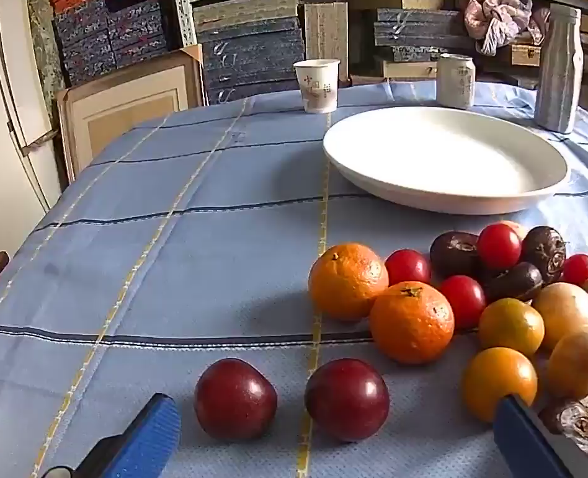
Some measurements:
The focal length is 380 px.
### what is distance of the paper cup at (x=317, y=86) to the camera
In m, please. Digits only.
0.565

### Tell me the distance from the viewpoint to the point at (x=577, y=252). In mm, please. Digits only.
248

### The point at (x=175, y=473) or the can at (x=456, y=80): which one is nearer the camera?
point at (x=175, y=473)

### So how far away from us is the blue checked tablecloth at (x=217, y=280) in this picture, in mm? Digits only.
275

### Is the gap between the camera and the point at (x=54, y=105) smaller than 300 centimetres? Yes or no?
Yes.

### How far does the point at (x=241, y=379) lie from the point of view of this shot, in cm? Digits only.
16.3

